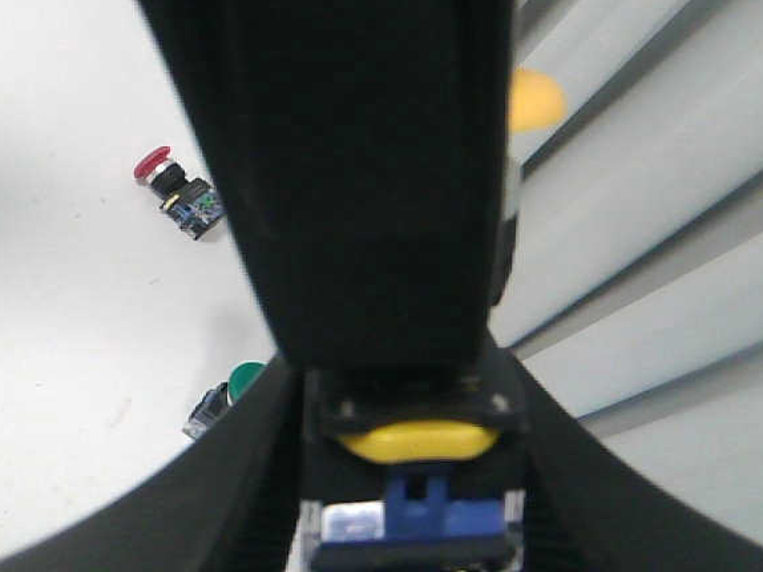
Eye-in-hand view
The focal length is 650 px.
the yellow button depth: 9 cm.
max dimension of the yellow button: 2 cm.
